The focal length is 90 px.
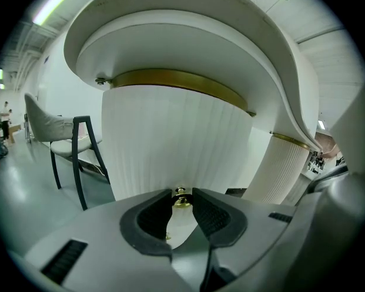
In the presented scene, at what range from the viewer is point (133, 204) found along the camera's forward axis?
0.062 m

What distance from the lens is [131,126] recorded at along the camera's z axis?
86 millimetres

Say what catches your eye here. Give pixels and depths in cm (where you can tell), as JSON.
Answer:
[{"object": "softly gleaming brass-coloured metal band", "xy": [182, 81]}, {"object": "small shiny gold-coloured metal knob", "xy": [182, 200], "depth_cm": 9.7}]

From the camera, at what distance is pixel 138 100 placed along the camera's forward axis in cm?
7.8

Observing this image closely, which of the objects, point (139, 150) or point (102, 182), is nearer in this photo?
point (139, 150)

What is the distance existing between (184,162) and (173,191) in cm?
4.1

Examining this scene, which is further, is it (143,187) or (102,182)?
(102,182)

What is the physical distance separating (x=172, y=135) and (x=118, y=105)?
73mm

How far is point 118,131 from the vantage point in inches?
3.55

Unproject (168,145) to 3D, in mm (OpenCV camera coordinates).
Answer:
(-14, -1, 94)

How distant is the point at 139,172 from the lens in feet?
0.323

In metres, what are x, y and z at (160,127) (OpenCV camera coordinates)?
(-0.023, -0.019, 0.087)

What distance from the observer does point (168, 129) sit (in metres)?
0.089

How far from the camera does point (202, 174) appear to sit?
0.106m

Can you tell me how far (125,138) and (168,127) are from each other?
52mm

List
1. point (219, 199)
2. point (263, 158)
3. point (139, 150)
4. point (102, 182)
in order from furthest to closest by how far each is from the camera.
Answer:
point (102, 182) > point (263, 158) > point (139, 150) > point (219, 199)

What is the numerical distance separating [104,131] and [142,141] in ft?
0.214

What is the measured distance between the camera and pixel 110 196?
1.932 feet
